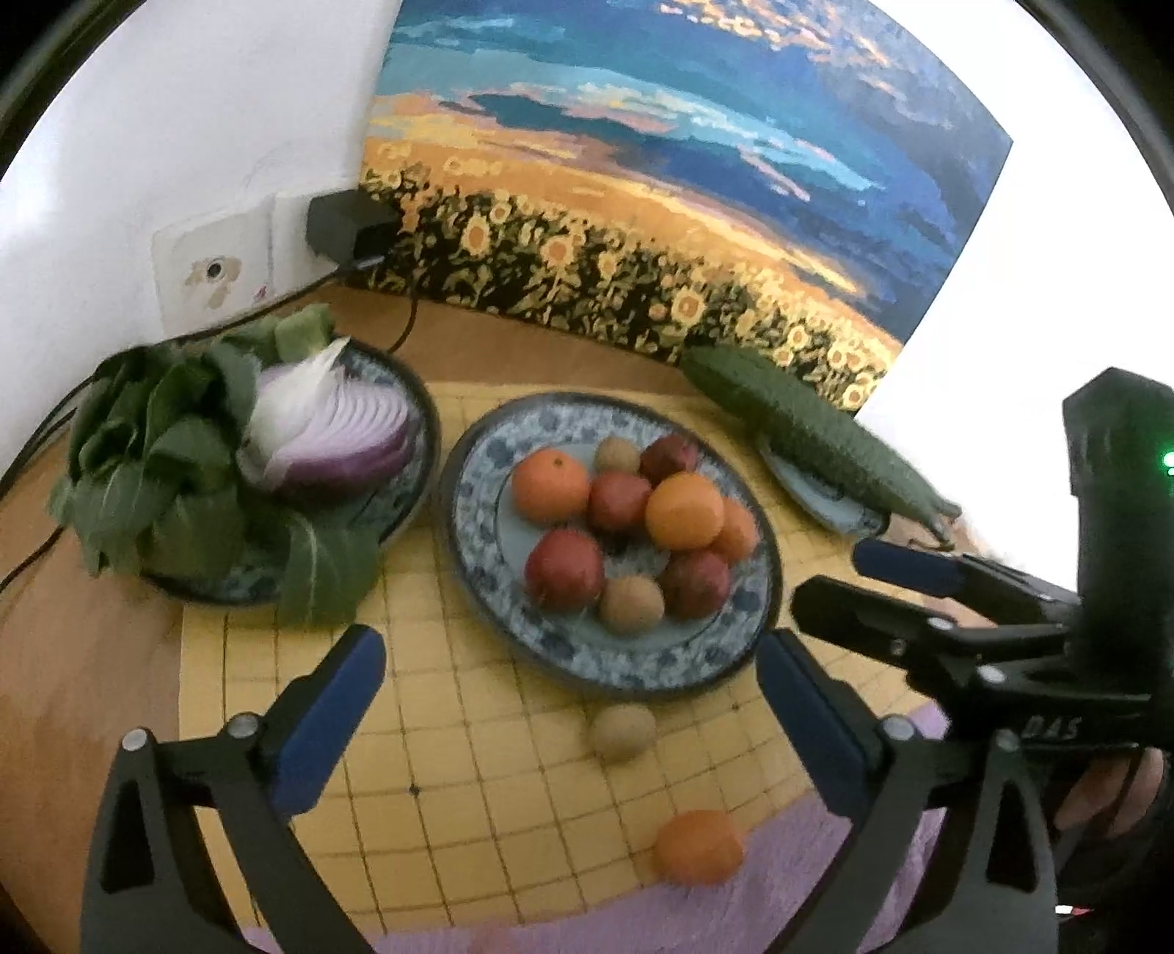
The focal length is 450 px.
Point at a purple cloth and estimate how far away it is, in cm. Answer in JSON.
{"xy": [789, 849], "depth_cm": 13.1}
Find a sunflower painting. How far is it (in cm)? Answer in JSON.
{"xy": [650, 177], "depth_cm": 25.4}
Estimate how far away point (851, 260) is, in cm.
27.5
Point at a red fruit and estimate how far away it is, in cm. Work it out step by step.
Location: (564, 568)
Opposite edges: (564, 528), (564, 611)
Size in the image = 611 - 528 = 83 px
True size ≈ 3.3 cm
Depth = focal length · true size / size in the image = 450 · 3.3 / 83 = 17.9 cm
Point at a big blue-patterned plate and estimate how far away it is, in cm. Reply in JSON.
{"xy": [491, 541], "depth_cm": 19.4}
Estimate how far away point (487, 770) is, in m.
0.139
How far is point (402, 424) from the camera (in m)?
0.163
